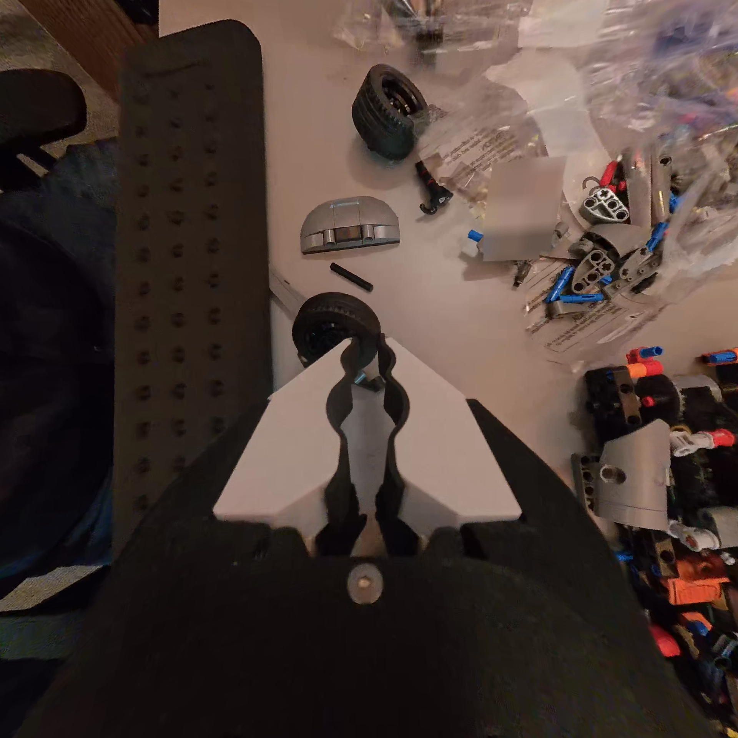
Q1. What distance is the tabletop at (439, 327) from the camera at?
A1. Around 0.194m.

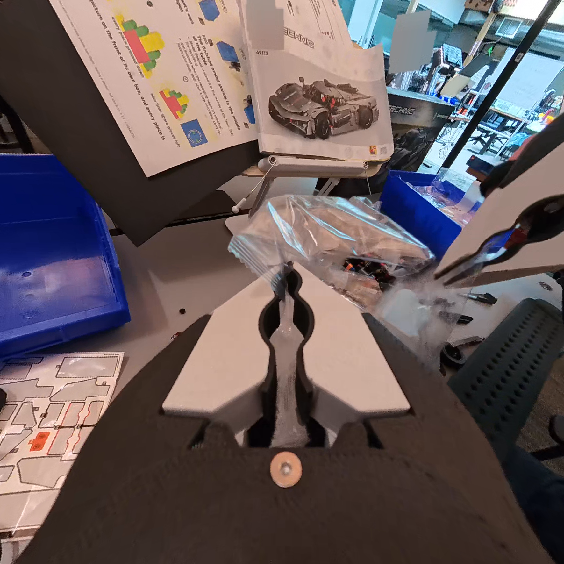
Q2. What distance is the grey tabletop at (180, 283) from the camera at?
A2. Around 0.414m.

